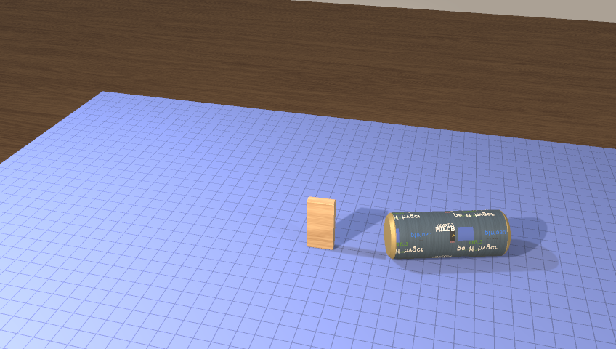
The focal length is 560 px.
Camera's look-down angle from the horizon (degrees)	32
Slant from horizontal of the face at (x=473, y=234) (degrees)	54
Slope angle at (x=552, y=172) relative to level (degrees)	0
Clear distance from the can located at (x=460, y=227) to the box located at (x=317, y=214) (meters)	0.058
